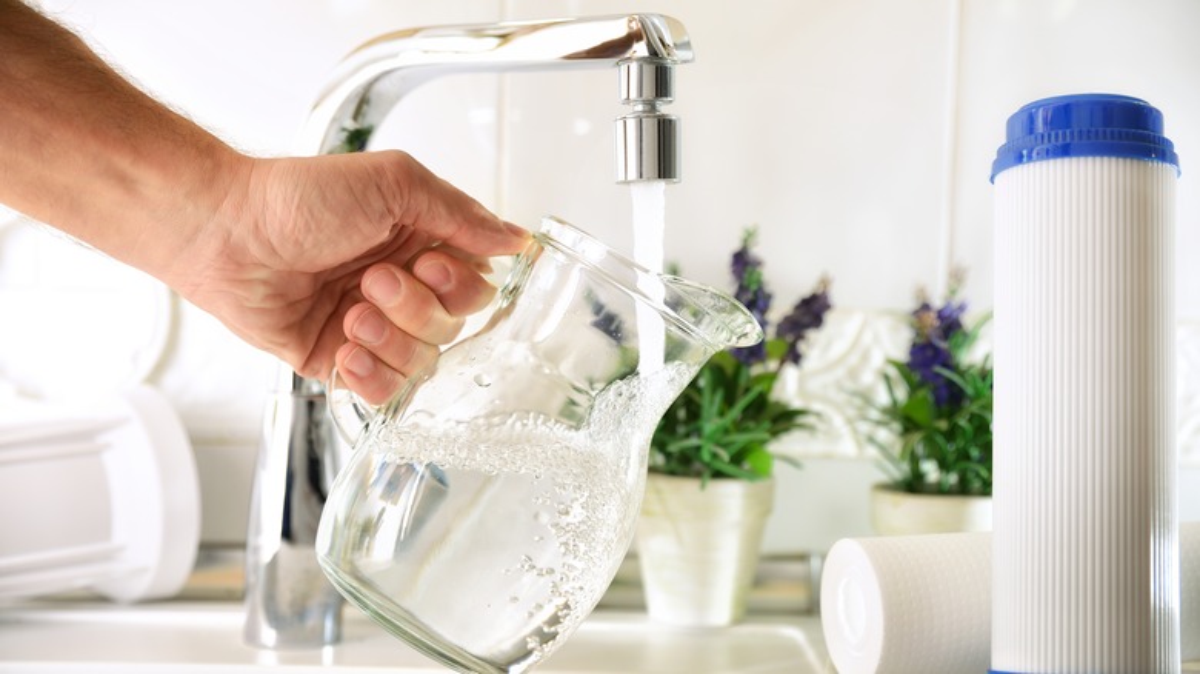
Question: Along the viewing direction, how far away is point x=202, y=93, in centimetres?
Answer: 107.9 centimetres

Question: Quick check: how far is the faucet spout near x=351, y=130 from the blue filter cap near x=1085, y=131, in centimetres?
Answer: 39.5 centimetres

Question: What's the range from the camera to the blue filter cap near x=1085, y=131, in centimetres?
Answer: 70.3 centimetres

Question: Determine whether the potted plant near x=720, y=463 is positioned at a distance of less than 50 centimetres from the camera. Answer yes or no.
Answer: no

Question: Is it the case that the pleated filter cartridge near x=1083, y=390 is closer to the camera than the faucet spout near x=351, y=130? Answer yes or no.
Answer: yes

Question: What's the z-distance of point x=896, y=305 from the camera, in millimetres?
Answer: 1098 millimetres

